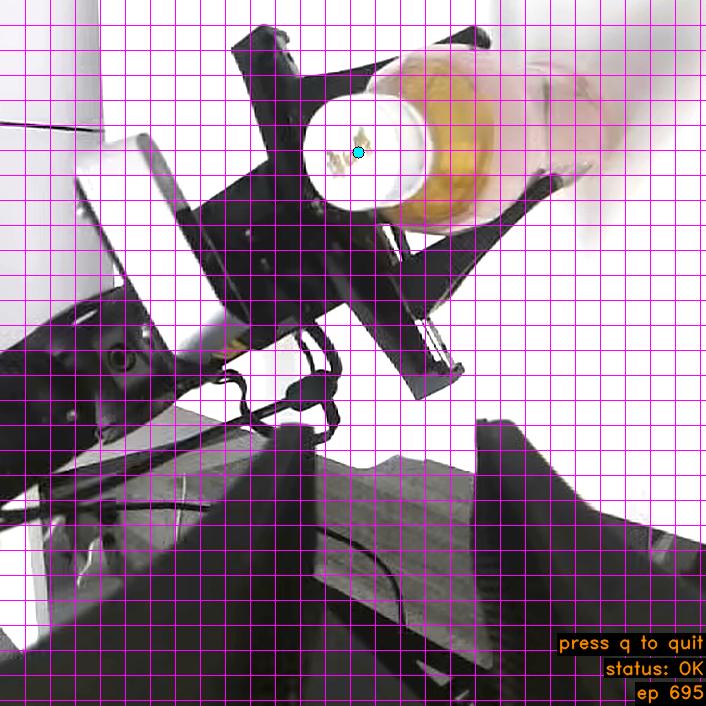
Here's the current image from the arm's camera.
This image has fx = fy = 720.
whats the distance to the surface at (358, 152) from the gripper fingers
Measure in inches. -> 4.2 inches
